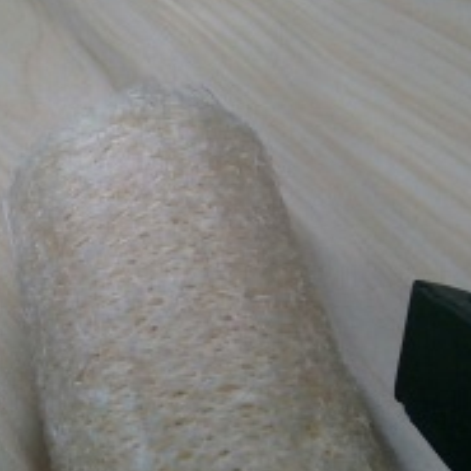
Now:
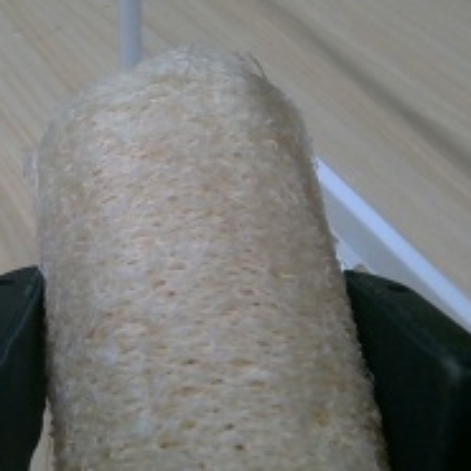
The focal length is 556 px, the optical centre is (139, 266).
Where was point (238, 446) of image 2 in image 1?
moved
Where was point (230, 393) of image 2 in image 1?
moved
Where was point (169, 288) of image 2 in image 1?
moved
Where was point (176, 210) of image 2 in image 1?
moved
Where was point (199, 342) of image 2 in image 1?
moved
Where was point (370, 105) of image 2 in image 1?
out of view
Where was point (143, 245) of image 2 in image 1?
moved
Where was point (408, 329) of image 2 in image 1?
on the gripper
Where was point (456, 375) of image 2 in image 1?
on the gripper
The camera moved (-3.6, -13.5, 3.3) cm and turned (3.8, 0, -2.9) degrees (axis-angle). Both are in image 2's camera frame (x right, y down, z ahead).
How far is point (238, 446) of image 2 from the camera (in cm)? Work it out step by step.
Same point in image 1: it moved, so can't triangulate
Estimated depth ≈ 5.4 cm
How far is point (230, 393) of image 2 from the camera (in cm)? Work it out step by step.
Same point in image 1: it moved, so can't triangulate
Estimated depth ≈ 5.6 cm
